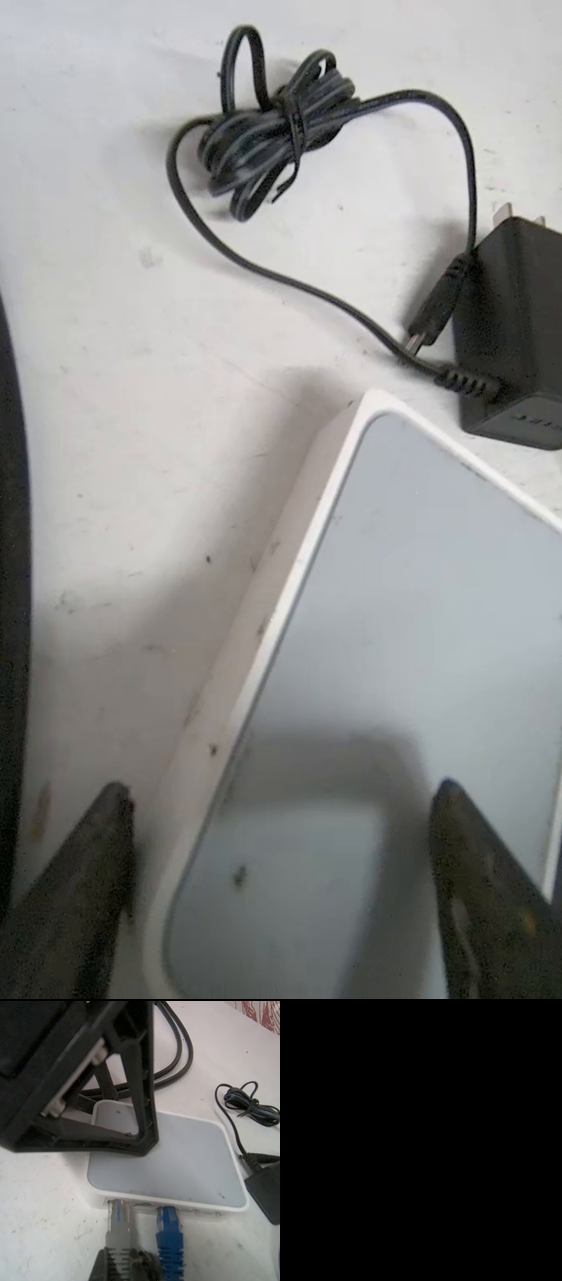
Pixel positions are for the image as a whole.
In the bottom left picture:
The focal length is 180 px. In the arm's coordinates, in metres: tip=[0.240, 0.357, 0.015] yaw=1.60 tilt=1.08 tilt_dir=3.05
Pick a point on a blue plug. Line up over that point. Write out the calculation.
Blue plug: at (168, 1219)
Where the gripper would land: (115, 1258)
Gap right in the image ≈ 0.027 m
Gap up in the image ≈ 0.017 m
Image right, in the arm's axes = (cos(yaw), sin(yaw)) = (cos(1.60), sin(1.60)) = (-0.029, 1.000)
Image up, in the arm's axes = (-sin(yaw), cos(yaw)) = (-1.000, -0.029)
Move = gap right · image right + gap up · image up = 0.027 · (-0.029, 1.000) + 0.017 · (-1.000, -0.029) = (-0.018, 0.027) m
New position = tip + move = (0.240, 0.357) + (-0.018, 0.027) = (0.222, 0.384) m
Length of the move = √((-0.018)² + 0.027²) = 0.032 m
Already lined up (within 0.02 m)? 0.032 ≥ 0.02, so no
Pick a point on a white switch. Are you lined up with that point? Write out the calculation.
White switch: at (168, 1168)
Where the gripper would land: (115, 1258)
Gap right in the image ≈ 0.029 m
Gap up in the image ≈ 0.045 m
Image right, in the arm's axes = (cos(yaw), sin(yaw)) = (cos(1.60), sin(1.60)) = (-0.029, 1.000)
Image up, in the arm's axes = (-sin(yaw), cos(yaw)) = (-1.000, -0.029)
Move = gap right · image right + gap up · image up = 0.029 · (-0.029, 1.000) + 0.045 · (-1.000, -0.029) = (-0.046, 0.028) m
New position = tip + move = (0.240, 0.357) + (-0.046, 0.028) = (0.194, 0.385) m
Length of the move = √((-0.046)² + 0.028²) = 0.054 m
Lined up (within 0.02 m)? 0.054 ≥ 0.02, so no
